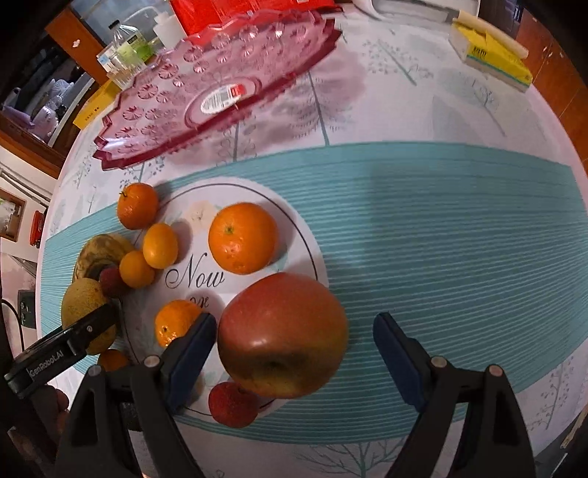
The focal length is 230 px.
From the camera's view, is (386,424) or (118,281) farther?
(118,281)

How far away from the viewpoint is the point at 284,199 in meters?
0.164

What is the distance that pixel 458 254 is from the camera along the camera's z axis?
13.1 cm

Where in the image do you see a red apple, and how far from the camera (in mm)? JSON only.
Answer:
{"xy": [283, 335], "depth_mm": 89}

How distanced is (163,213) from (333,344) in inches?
7.37

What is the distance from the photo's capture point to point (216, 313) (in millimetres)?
155

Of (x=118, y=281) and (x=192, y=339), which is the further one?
(x=118, y=281)

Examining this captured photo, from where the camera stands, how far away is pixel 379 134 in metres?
0.162

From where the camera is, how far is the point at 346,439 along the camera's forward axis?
11.7 centimetres

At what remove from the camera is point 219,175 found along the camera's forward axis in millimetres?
181

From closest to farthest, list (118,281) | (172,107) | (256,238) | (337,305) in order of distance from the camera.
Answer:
(337,305) → (256,238) → (118,281) → (172,107)

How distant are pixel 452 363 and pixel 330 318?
0.109 metres

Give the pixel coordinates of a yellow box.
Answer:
(493, 59)

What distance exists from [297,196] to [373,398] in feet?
0.507

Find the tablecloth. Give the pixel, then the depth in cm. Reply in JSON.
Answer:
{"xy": [459, 220], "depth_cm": 13.5}

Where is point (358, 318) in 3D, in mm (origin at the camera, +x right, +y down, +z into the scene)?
(41, 43, 137)

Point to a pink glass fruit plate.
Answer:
[206, 88]

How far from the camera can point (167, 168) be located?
0.654ft

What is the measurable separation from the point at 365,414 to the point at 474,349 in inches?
3.66

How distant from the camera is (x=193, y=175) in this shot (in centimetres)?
18.8

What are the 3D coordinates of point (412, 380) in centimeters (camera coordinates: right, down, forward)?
(4.5, 4.8, 6.7)
